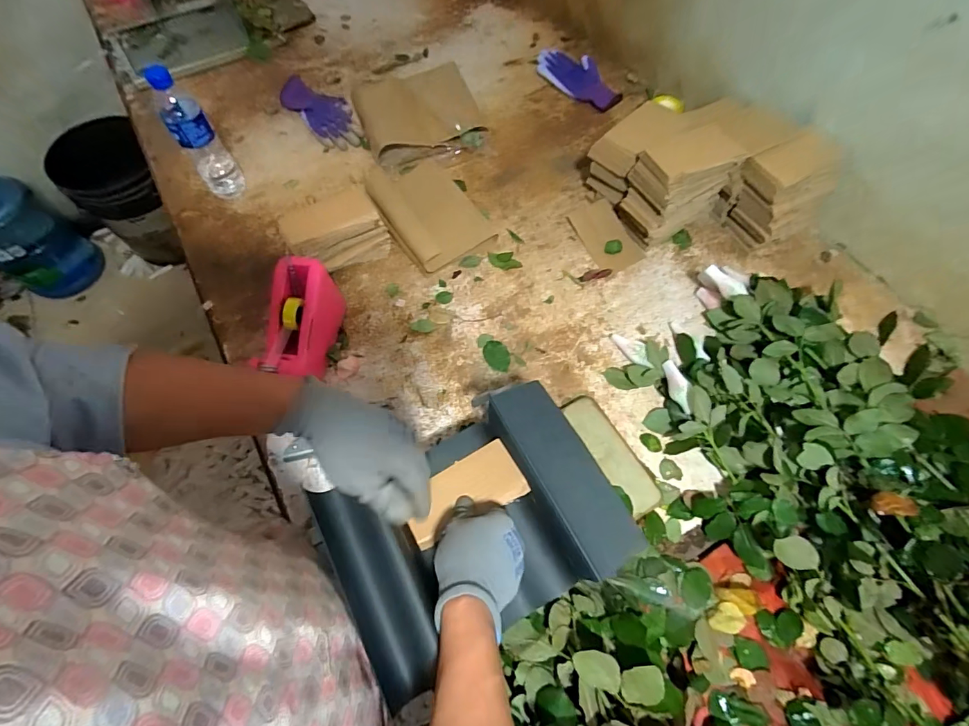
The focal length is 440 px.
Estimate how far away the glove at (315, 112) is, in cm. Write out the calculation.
Endpoints: (287, 78), (360, 145)
True size ≈ 19.8 cm
Size in the image = √((360 - 287)² + (145 - 78)²) = 99 px
Depth = focal length × true size / size in the image = 440 × 19.8 / 99 = 88.0 cm
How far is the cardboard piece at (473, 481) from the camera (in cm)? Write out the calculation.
Endpoints: (409, 527), (518, 467)
True size ≈ 14.4 cm
Size in the image = √((518 - 409)² + (527 - 467)²) = 124 px
Depth = focal length × true size / size in the image = 440 × 14.4 / 124 = 51.1 cm
